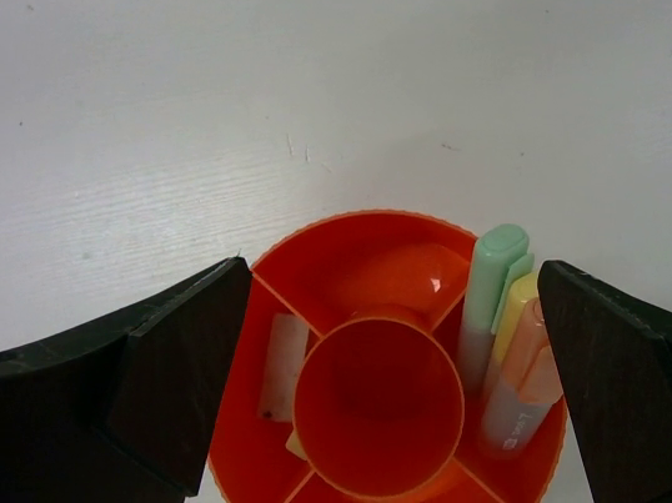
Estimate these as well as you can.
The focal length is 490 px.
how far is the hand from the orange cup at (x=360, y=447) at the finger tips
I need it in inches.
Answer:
3.4
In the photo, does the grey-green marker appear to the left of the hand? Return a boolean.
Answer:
False
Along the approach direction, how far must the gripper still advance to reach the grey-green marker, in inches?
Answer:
0.7
